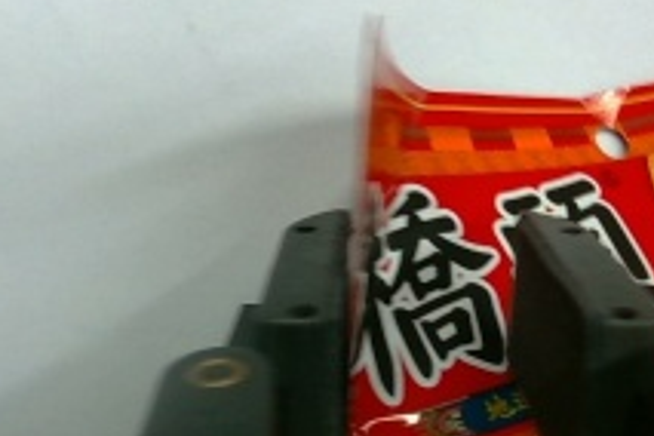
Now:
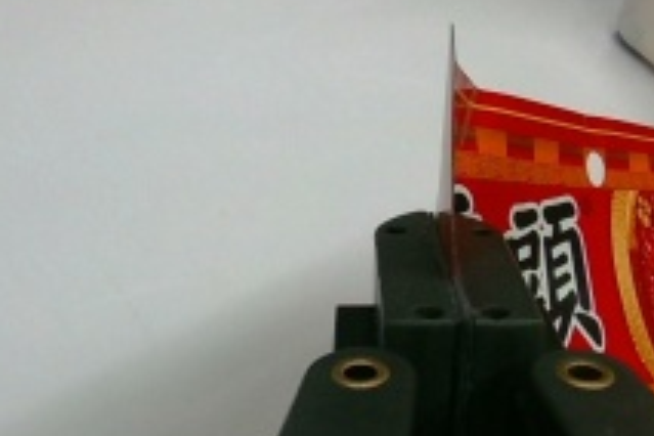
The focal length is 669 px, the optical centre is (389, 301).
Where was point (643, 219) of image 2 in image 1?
moved
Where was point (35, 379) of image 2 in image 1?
[12, 132]
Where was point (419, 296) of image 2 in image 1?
on the gripper
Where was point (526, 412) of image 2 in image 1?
on the gripper
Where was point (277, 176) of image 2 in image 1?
out of view
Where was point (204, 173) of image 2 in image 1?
out of view
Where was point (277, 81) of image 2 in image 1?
out of view
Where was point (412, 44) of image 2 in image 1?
out of view
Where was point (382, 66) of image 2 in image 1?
out of view
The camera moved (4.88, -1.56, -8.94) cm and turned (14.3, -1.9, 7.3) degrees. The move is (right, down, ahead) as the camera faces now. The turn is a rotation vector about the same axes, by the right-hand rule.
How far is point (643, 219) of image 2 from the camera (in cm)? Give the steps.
In image 1: it moved, so can't triangulate
Estimated depth ~ 15.9 cm
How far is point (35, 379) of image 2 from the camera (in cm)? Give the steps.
In image 1: (12, 132)
Lens distortion: small
Without the rotation = (12, 132) rotated by (-14.3, 1.9, -7.3) degrees = (41, 349)
Parallax in y = 349 - 379 = -30 px
Pixels from centre = 349 - 301 = 48 px
Depth = (focal length * move down - pixels from centre * move ahead) / parallax = (669 * (-1.56) - 48 * (-8.94)) / (-30) = (-1043.64 - (-429.12)) / (-30) = -614.52 / (-30) = 20.5 cm
